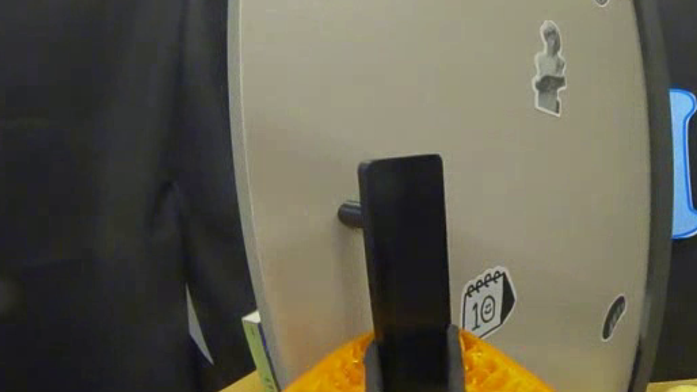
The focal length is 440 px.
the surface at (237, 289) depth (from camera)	961 mm
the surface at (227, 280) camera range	966 mm
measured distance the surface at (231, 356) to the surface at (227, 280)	228 mm
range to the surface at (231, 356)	994 mm
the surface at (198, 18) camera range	939 mm
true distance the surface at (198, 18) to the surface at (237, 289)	717 mm
